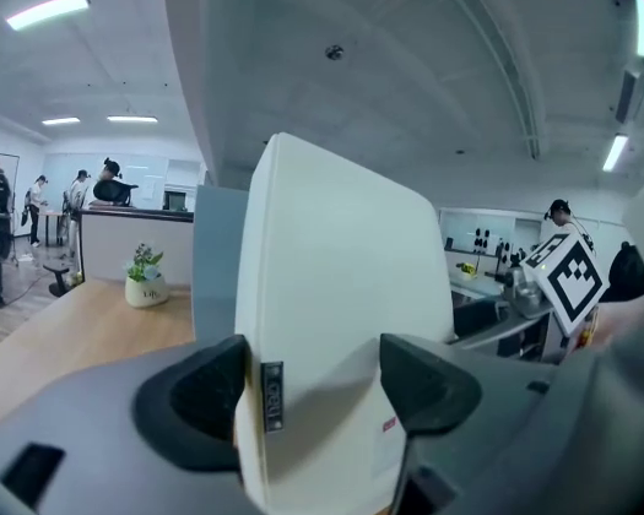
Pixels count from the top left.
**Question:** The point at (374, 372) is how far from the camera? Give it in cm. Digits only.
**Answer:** 9.8

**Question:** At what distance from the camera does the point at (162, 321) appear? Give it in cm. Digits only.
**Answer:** 36.0

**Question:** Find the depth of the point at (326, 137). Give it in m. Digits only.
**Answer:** 4.024

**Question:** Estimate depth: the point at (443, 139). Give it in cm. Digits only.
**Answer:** 315.9

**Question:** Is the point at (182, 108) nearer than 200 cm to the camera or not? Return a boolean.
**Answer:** False

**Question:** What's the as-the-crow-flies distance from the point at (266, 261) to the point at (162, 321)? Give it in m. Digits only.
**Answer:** 0.488

